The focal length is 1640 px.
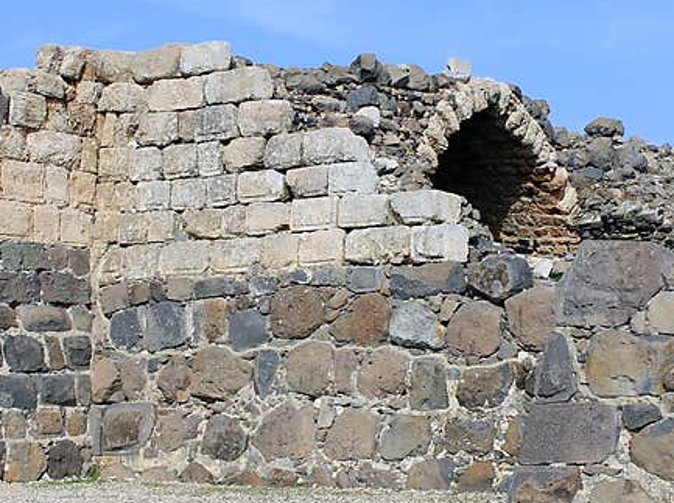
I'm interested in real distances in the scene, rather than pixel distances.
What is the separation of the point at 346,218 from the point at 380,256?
0.45 metres

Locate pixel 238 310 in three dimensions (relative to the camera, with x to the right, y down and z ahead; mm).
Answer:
(-745, 450, 12496)

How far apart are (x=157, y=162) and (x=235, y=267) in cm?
121

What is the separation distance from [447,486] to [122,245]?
3.63 m

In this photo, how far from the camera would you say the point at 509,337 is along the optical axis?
11.1m

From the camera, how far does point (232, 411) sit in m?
12.4

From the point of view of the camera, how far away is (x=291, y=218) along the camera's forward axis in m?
12.3

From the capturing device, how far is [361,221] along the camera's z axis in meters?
12.0

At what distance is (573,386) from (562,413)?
142mm

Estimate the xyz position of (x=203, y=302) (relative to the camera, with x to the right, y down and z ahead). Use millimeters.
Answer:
(-1033, 397, 12710)

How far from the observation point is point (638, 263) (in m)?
7.96

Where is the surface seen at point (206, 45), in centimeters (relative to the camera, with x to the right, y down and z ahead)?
(-103, -162, 1301)

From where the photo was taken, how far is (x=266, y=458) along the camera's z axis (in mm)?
12105

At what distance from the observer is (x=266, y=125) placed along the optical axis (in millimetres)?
12635

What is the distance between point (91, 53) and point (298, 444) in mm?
3742

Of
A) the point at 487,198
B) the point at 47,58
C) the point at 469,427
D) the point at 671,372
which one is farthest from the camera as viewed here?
the point at 487,198

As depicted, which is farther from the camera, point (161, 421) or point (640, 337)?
point (161, 421)

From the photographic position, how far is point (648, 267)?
7932 mm

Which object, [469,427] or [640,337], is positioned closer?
[640,337]

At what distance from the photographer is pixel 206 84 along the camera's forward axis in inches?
512

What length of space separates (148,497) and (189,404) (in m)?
1.70

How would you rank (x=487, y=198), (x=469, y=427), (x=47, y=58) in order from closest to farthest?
1. (x=469, y=427)
2. (x=47, y=58)
3. (x=487, y=198)

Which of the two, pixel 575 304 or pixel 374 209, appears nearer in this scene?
pixel 575 304
